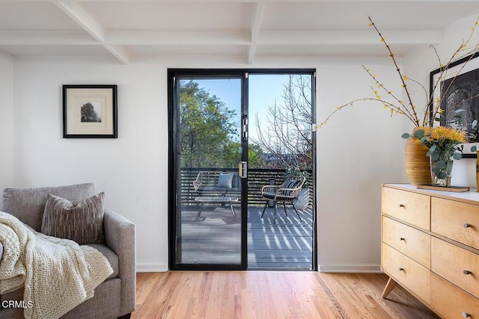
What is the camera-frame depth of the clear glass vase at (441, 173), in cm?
190.3
